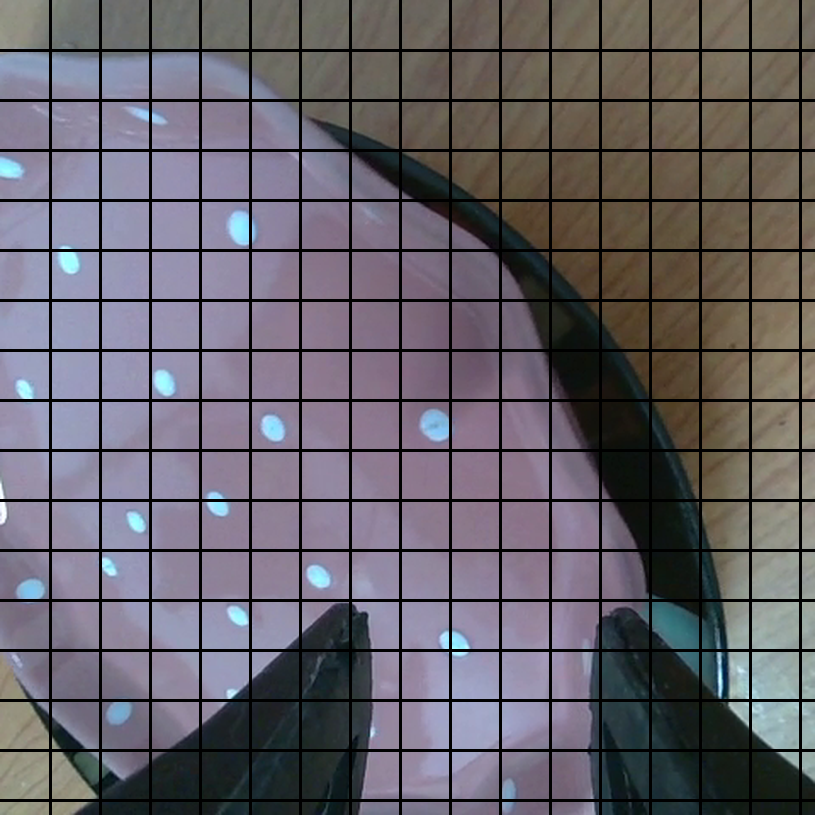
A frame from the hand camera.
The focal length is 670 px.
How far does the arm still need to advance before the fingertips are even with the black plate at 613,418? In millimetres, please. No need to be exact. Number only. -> 30
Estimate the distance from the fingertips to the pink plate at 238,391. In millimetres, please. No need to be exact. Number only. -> 75
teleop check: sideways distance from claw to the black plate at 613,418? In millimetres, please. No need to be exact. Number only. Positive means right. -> +22
